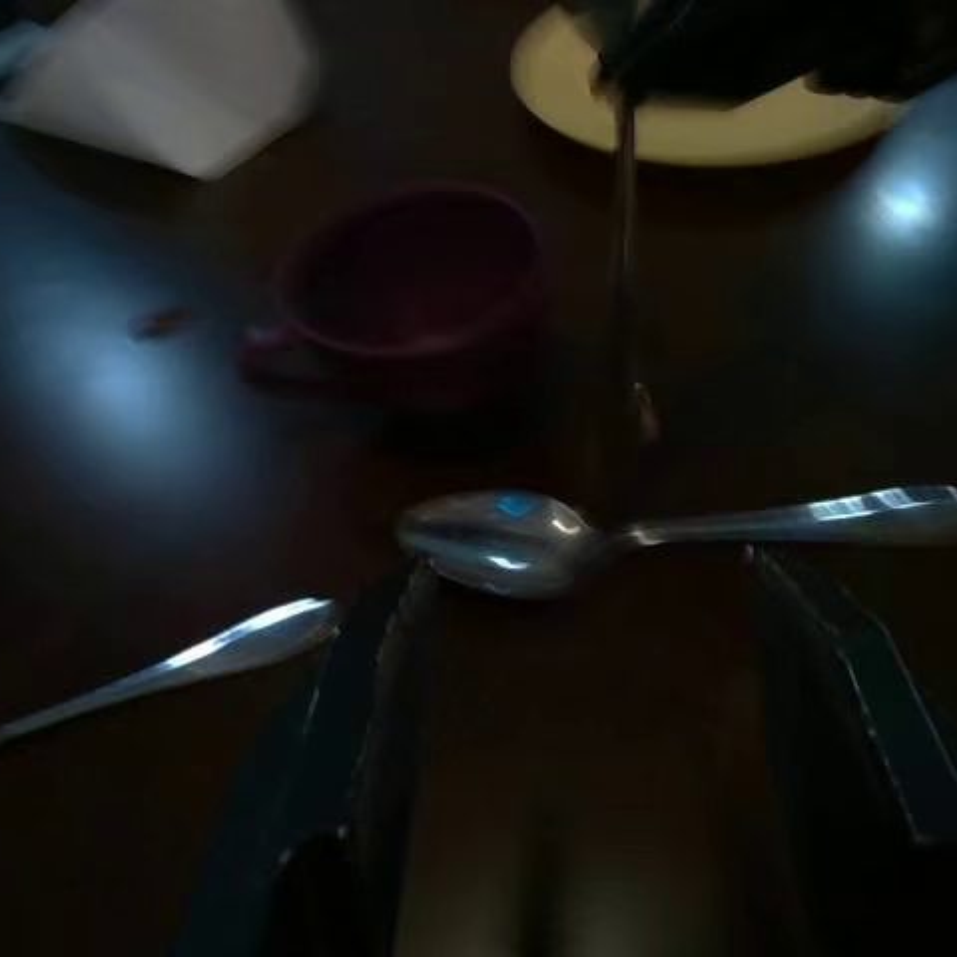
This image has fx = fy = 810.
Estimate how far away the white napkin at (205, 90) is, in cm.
44.6
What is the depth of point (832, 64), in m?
0.180
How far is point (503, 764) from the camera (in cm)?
22.1
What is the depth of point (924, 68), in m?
0.182
